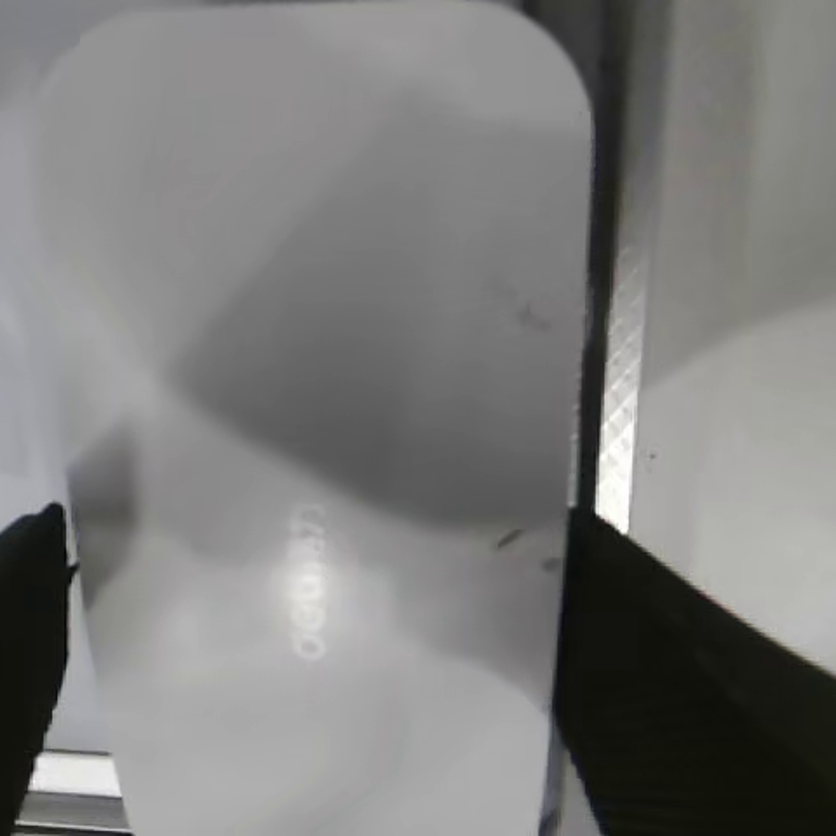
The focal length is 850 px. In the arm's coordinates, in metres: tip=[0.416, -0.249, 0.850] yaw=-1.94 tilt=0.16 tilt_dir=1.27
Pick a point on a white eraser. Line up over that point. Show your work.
White eraser: at (321, 401)
Where the gripper would land: (298, 565)
Offset right in the image: about 0.004 m
Offset up in the image: about 0.032 m
Image right, in the arm's axes = (cos(yaw), sin(yaw)) = (cos(-1.94), sin(-1.94)) = (-0.361, -0.933)
Image up, in the arm's axes = (-sin(yaw), cos(yaw)) = (0.933, -0.361)
Move = offset right * image right + offset up * image up = 0.004 * (-0.361, -0.933) + 0.032 * (0.933, -0.361) = (0.028, -0.015) m
Goal = tip + move = (0.416, -0.249) + (0.028, -0.015) = (0.444, -0.264) m
Distance to move = sqrt(0.028^2 + (-0.015)^2) = 0.032 m
Lined up already (within 0.02 m)? 0.032 >= 0.02, so no
